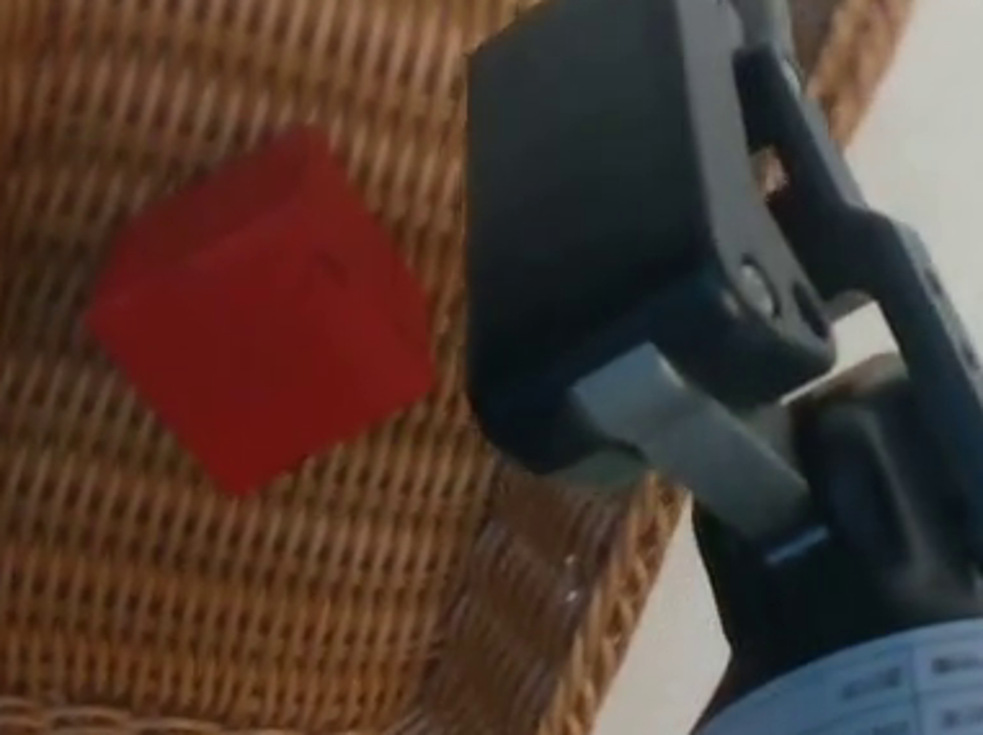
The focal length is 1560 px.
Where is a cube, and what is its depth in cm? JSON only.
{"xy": [261, 310], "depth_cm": 31.7}
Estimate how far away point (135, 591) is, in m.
0.395
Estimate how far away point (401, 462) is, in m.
0.391
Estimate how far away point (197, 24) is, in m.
0.333
